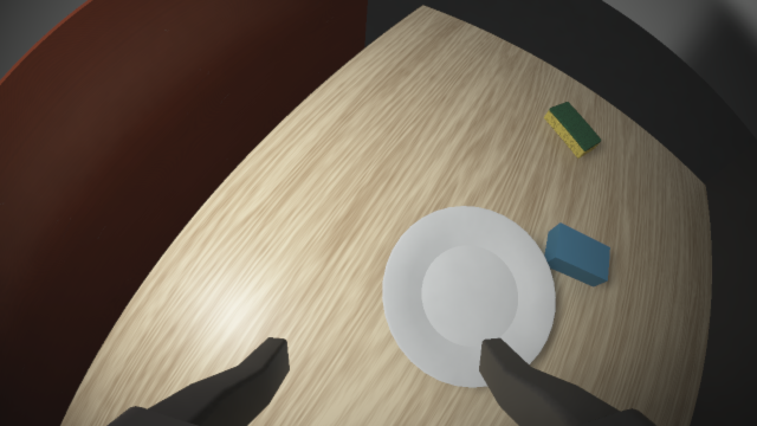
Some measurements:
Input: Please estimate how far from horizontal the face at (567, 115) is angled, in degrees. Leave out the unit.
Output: 1
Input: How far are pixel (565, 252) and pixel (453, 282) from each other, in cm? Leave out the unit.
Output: 15.4
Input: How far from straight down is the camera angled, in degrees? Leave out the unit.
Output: 26
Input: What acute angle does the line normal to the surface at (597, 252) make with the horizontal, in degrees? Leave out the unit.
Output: 90
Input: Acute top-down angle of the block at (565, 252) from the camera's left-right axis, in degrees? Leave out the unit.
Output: 23
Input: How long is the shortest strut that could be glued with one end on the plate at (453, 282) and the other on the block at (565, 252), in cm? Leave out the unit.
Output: 0.7
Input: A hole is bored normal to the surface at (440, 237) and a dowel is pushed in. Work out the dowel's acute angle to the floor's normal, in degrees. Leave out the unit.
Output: 21
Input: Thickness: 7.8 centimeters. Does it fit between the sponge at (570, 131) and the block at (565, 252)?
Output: Yes.
